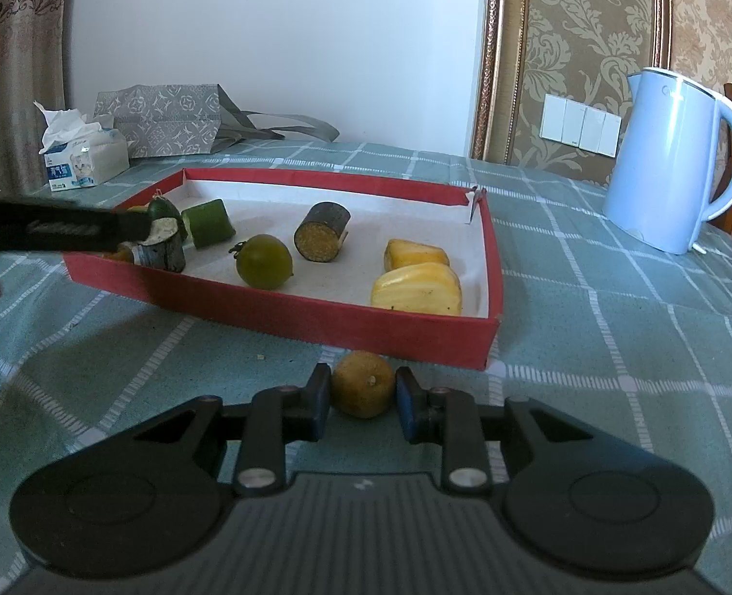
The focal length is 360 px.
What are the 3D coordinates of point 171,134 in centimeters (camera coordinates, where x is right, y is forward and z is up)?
(-31.8, 48.6, 26.5)

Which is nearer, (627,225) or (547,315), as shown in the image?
(547,315)

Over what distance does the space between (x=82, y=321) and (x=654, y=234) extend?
1.937ft

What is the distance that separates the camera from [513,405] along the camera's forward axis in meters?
0.084

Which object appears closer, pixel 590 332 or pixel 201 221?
pixel 590 332

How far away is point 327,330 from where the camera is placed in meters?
0.184

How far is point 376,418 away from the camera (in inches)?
5.83

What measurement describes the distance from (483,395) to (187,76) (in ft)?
3.123

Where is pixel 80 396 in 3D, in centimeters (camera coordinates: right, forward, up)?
(-15.2, 14.3, -5.4)

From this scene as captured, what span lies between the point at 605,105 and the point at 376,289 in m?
0.670

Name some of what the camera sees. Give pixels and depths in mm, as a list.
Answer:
- brown fruit [362,390]: 132 mm
- red tray [286,314]: 183 mm

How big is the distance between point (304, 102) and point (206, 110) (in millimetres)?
301

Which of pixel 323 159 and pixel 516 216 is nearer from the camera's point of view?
pixel 516 216

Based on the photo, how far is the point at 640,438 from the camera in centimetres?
14.0

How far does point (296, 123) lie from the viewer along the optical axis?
0.571 metres

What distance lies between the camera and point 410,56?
0.623 metres

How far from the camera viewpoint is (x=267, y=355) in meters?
0.185

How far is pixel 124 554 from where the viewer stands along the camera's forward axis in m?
0.033
